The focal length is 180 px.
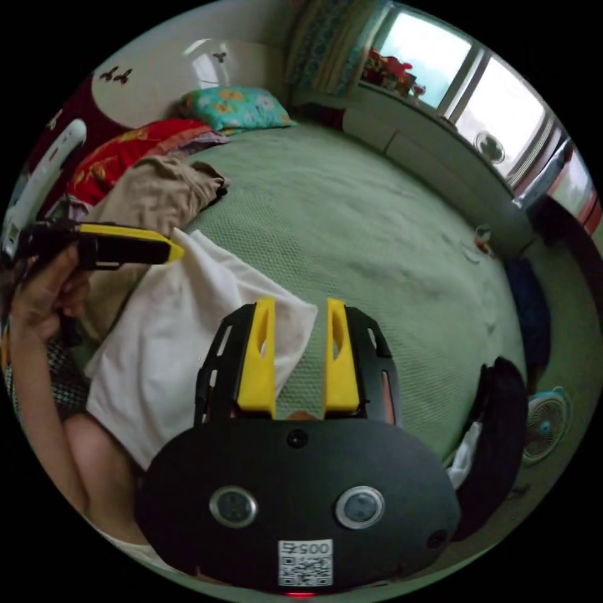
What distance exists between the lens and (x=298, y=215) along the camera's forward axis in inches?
13.34

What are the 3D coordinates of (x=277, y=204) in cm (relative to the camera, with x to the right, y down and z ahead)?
(-5.6, -22.0, 34.0)

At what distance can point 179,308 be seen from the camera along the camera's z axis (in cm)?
21.3

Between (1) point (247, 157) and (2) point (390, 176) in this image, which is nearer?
(1) point (247, 157)

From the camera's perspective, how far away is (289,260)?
0.285 metres

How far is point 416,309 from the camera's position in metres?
0.314

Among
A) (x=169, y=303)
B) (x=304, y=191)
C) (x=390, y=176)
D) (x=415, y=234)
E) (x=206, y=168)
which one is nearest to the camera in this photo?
(x=169, y=303)

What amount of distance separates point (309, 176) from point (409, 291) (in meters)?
0.413

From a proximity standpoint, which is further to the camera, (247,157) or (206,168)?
(247,157)

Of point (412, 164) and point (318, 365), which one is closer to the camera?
point (318, 365)

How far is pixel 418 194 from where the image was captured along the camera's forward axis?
681 mm

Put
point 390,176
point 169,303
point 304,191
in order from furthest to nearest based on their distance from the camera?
point 390,176, point 304,191, point 169,303

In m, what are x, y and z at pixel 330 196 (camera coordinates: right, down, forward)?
(0.071, -0.282, 0.399)

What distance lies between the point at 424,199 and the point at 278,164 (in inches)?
29.51

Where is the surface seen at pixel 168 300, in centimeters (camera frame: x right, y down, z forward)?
(-19.9, -0.8, 21.2)

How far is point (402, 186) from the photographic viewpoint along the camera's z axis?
65.4 centimetres

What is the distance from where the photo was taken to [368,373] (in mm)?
70

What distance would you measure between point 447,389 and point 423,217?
0.631 m

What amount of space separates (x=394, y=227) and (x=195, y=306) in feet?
1.645

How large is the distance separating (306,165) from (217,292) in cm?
51.5

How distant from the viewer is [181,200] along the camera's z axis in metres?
0.226

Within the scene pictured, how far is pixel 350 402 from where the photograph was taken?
60 millimetres

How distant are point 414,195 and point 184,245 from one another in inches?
37.20
